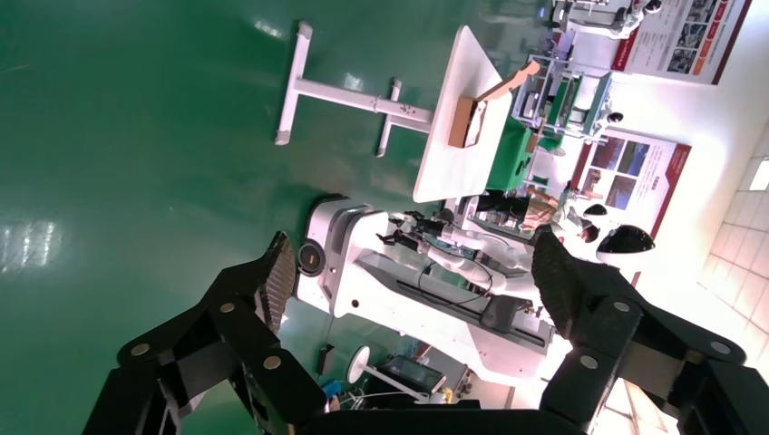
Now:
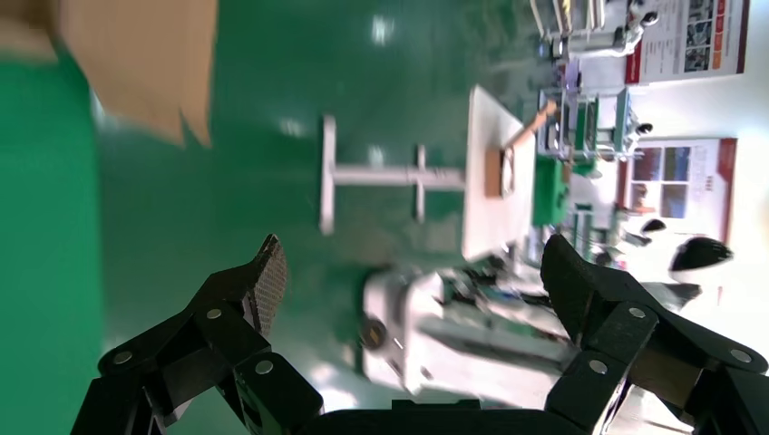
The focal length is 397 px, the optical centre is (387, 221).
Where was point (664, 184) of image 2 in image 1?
[617, 175]
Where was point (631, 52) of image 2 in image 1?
[626, 37]
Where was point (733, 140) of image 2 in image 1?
[687, 148]
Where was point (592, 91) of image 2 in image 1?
[578, 68]
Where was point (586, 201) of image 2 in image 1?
[543, 175]
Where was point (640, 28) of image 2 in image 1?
[641, 14]
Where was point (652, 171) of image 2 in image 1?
[610, 160]
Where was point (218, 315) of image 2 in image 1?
on the gripper
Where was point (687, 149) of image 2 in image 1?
[647, 146]
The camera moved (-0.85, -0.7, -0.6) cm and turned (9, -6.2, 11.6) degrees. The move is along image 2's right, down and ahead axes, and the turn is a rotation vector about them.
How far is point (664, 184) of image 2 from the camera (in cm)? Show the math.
In image 1: (617, 175)
Lens distortion: small
Without the rotation = (617, 175) rotated by (-9, 6.2, -11.6) degrees = (665, 184)
Parallax in x = 665 - 664 = 1 px, too small to triangulate
Depth by eye ≈ 404.1 cm
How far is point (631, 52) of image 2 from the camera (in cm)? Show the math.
In image 1: (626, 37)
Lens distortion: small
Without the rotation = (626, 37) rotated by (-9, 6.2, -11.6) degrees = (632, 51)
Parallax in x = 632 - 631 = 1 px, too small to triangulate
Depth by eye ≈ 389.0 cm
